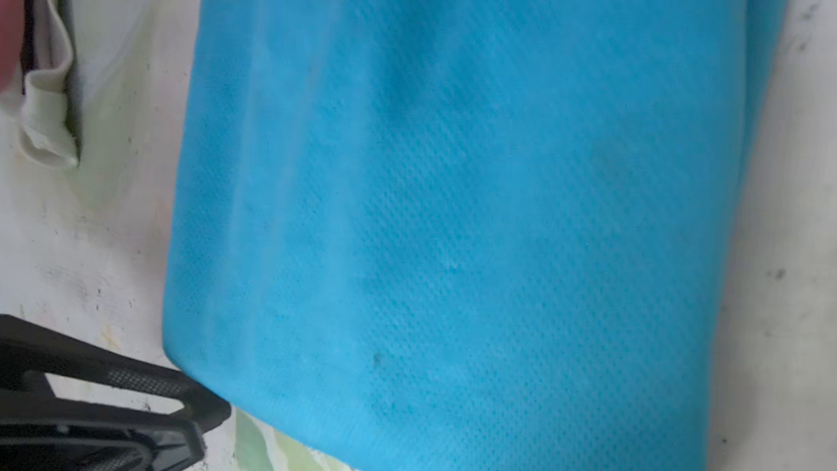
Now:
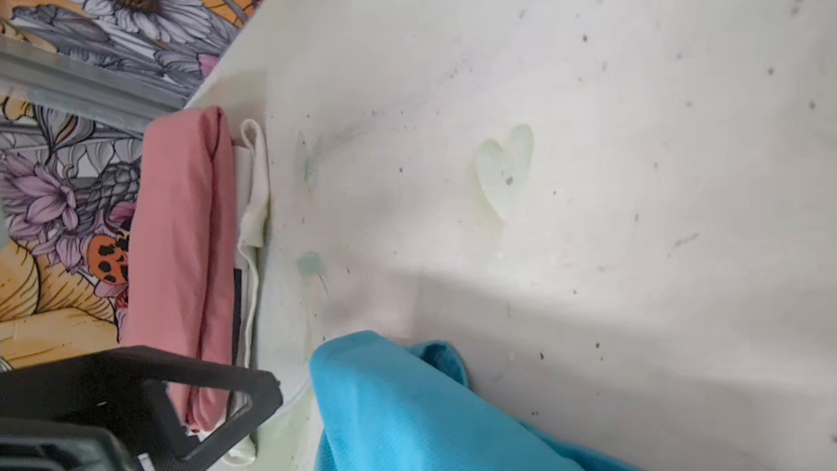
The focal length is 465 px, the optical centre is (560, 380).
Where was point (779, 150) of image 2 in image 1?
out of view
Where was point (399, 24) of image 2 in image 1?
out of view
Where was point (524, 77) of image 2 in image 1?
out of view
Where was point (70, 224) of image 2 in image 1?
out of view
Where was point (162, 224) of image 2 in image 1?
out of view
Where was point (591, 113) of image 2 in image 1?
out of view
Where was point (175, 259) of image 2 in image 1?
out of view
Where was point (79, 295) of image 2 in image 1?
out of view
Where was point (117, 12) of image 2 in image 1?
out of view
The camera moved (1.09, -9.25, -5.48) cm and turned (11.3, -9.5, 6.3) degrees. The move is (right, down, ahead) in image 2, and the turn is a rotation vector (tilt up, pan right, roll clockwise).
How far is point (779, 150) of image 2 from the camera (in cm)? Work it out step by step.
In image 1: out of view, so can't triangulate
Depth ≈ 11.9 cm
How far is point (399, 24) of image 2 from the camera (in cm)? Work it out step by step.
In image 1: out of view, so can't triangulate
Depth ≈ 23.1 cm
